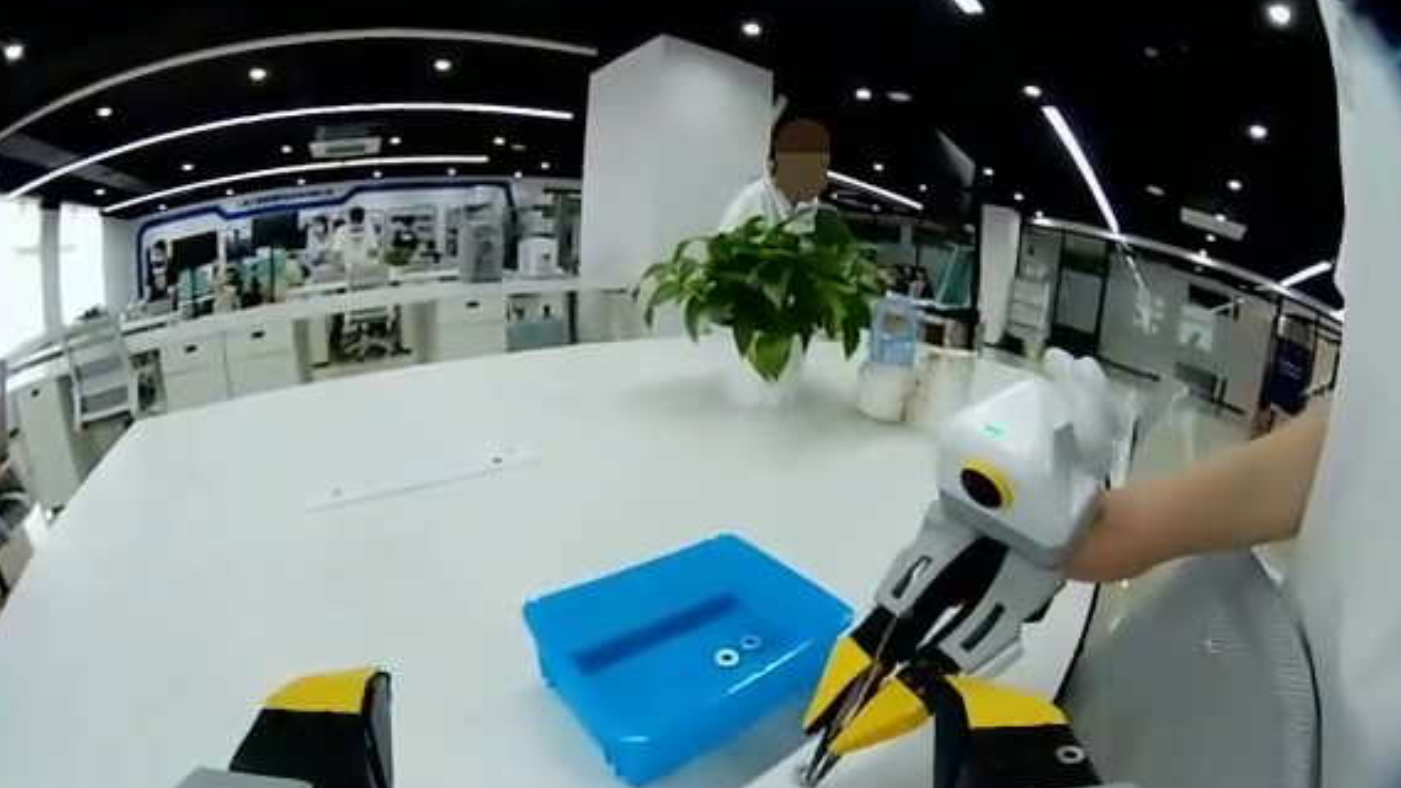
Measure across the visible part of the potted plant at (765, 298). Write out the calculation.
Actual size: about 24.0 cm
Edges: (730, 230), (800, 366)
Size in pixels = sqrt((800 - 730)^2 + (366 - 230)^2) = 153 px
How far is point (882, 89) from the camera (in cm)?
320.6
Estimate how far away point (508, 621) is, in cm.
34.0
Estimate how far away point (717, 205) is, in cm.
306.3
